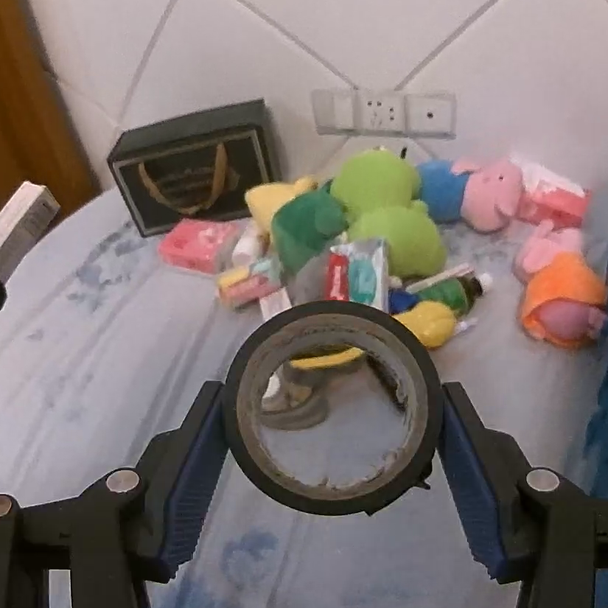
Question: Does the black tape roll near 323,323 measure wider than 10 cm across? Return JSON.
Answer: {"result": false}

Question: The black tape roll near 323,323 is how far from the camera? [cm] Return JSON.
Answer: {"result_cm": 11.5}

